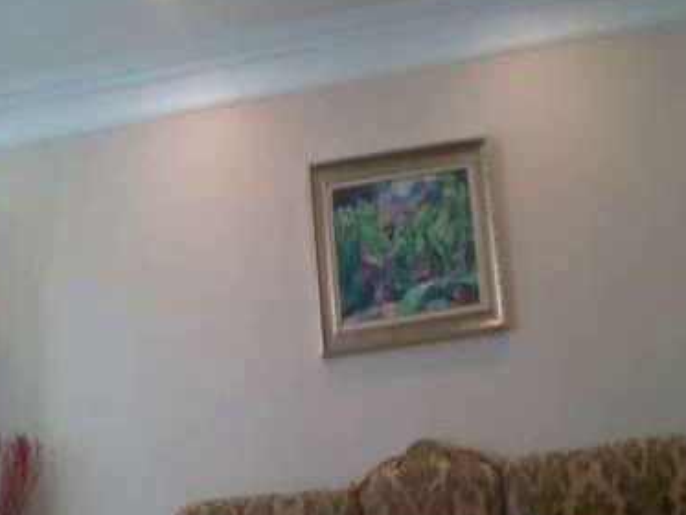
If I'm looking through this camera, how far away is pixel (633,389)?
Approx. 2.45 m
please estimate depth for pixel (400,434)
Approx. 2.49 m
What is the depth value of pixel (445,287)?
Approx. 2.61 m
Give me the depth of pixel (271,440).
Approx. 2.52 m
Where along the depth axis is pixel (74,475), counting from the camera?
Approx. 2.55 m
